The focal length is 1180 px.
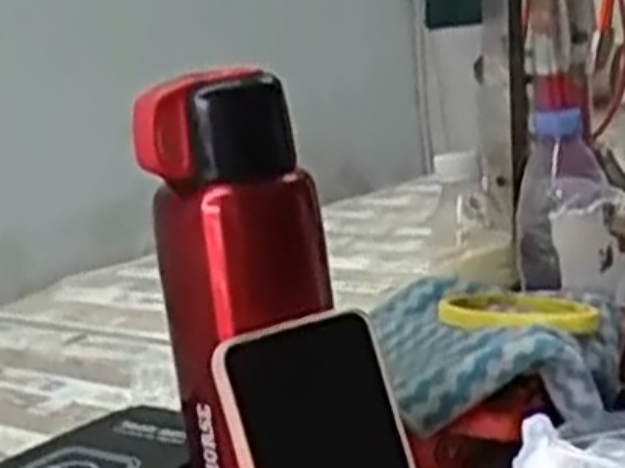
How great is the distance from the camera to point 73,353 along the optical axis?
1.057 m

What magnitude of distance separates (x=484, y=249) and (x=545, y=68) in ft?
0.513

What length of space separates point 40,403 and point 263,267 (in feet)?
1.498

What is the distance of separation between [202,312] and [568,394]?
0.691 ft

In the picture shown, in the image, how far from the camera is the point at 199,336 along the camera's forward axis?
1.757ft

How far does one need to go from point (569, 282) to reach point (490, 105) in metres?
0.199

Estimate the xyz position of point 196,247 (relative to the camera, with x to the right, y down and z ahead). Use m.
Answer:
(-0.052, 0.006, 0.532)

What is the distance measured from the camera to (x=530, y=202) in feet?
2.589

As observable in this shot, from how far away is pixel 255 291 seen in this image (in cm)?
53.1

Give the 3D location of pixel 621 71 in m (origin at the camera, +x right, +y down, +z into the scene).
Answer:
(0.253, -0.133, 0.959)

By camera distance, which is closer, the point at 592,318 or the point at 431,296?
the point at 592,318

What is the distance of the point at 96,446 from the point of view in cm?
62.2

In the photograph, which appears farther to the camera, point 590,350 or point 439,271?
point 439,271

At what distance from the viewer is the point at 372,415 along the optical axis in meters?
0.543

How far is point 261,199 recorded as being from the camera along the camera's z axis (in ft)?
1.744

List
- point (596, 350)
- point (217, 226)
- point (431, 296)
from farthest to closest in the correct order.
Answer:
point (431, 296), point (596, 350), point (217, 226)

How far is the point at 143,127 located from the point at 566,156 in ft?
1.260

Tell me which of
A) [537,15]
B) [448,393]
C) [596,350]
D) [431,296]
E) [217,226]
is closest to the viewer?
[217,226]

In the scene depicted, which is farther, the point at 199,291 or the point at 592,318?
the point at 592,318

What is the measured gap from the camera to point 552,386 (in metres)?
0.626

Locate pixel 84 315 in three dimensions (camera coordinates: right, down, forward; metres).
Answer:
(-0.220, 0.080, 1.151)

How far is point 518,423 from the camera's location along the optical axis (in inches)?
23.89

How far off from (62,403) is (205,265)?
432mm
